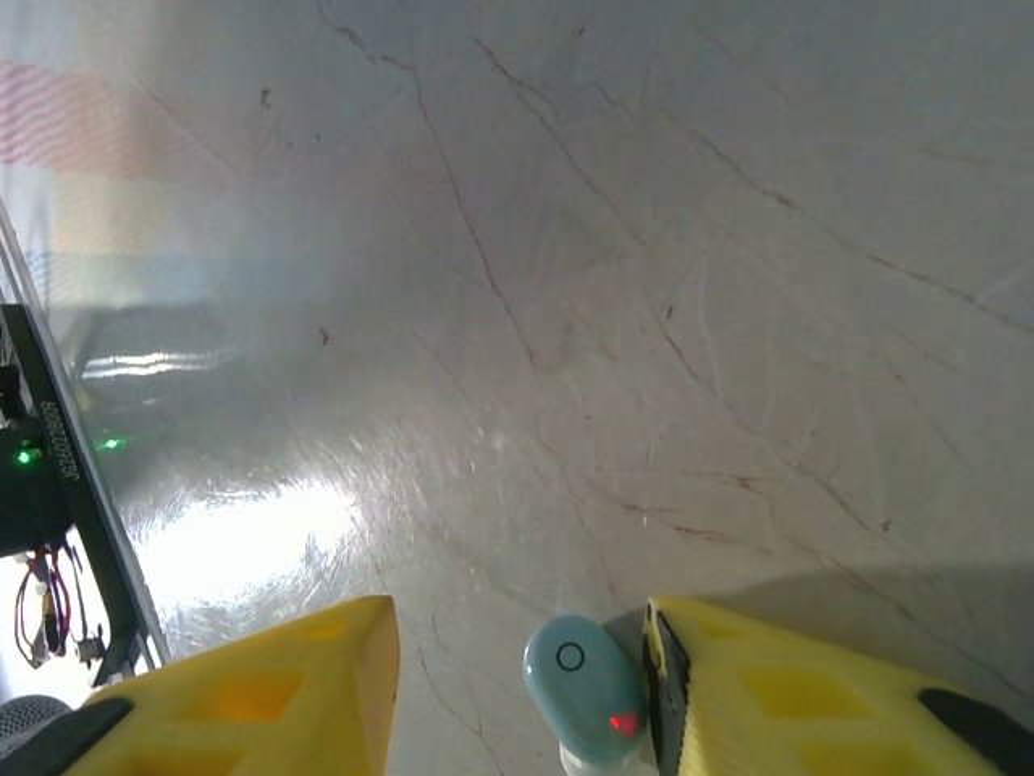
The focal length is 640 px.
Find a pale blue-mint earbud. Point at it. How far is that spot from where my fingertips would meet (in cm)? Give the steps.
Where the fingertips would meet: pixel (519, 629), depth ≈ 9.3 cm
Pale blue-mint earbud: pixel (582, 679), depth ≈ 9.2 cm
Forward = object depth - fingertip depth = 9.2 - 9.3 = -0.1 cm
Right of the fingertips ≈ 0.9 cm
Down from the fingertips ≈ 0.7 cm
Total distance = √(forward² + right² + down²) = √((-0.1)² + 0.9² + 0.7²) = 1.1 cm
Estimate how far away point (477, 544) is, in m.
0.12
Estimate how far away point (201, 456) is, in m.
0.20
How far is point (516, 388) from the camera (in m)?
0.11
